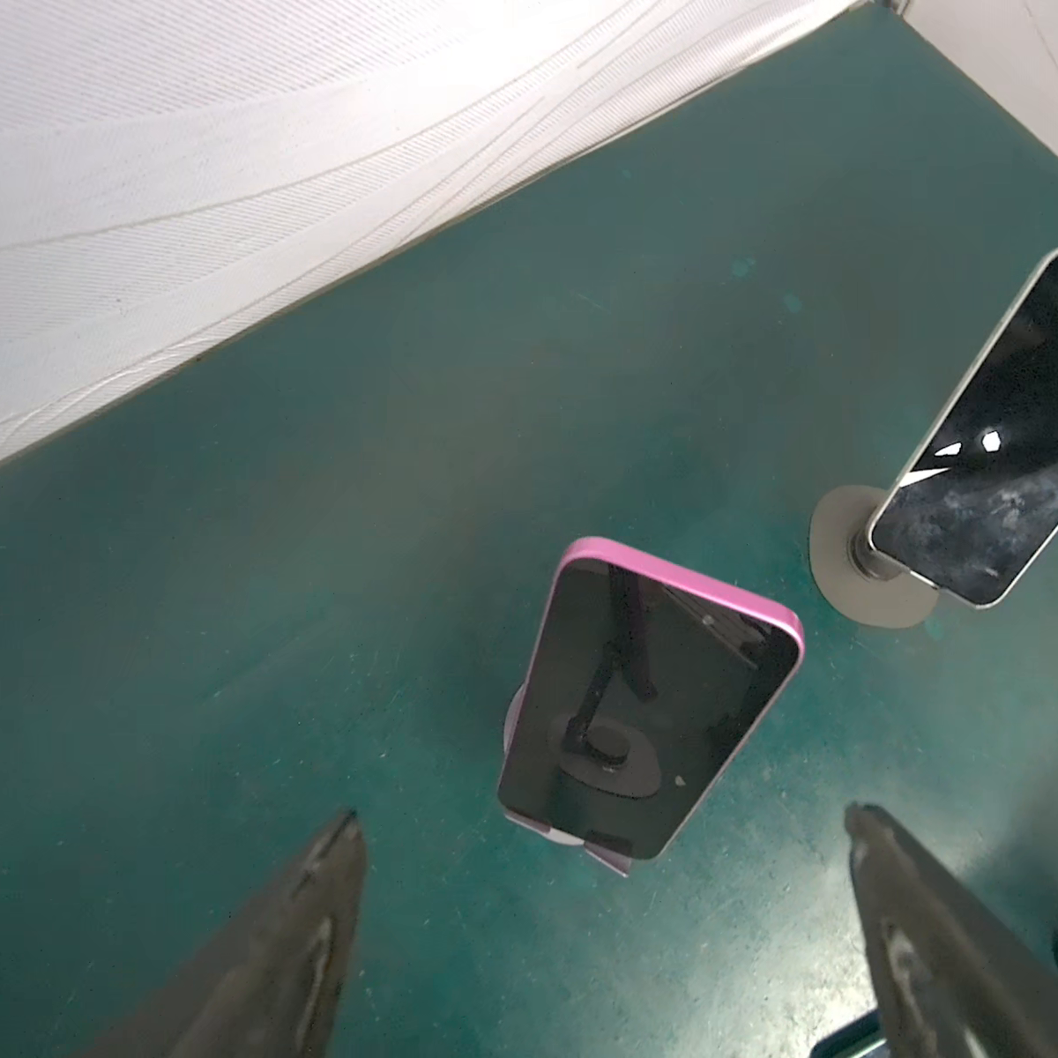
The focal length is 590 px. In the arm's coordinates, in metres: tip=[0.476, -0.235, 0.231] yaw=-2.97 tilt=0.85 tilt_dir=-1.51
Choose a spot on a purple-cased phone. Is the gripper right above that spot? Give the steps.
Purple-cased phone: at (666, 655)
Going straight down, the gripper lands at: (564, 800)
Offset right in the picture ≈ 0.024 m
Offset up in the picture ≈ 0.038 m
Picture right, in the arm's axes = (cos(yaw), sin(yaw)) = (cos(-2.97), sin(-2.97)) = (-0.985, -0.171)
Picture up, in the arm's axes = (-sin(yaw), cos(yaw)) = (0.171, -0.985)
Move = offset right * picture right + offset up * picture up = 0.024 * (-0.985, -0.171) + 0.038 * (0.171, -0.985) = (-0.017, -0.042) m
New position = tip + move = (0.476, -0.235) + (-0.017, -0.042) = (0.459, -0.277) m
Length of the move = sqrt((-0.017)^2 + (-0.042)^2) = 0.045 m
Lined up (within 0.02 m)? 0.045 >= 0.02, so no
